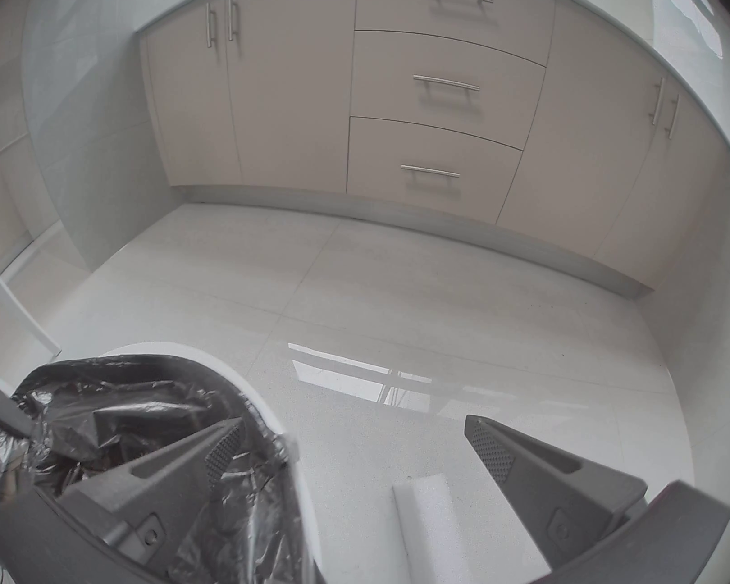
### Distance of the point at (386,454) from the lens, in m?
approx. 0.298 m

### Tell me if the point at (165,200) is farther away than the point at (227,317). (Y/N)
Y

### Verify: the point at (268,285) has smaller depth from the camera than the point at (315,367). (Y/N)
N

### Are the camera and the point at (288,93) separated by more than 1 m? (Y/N)
N

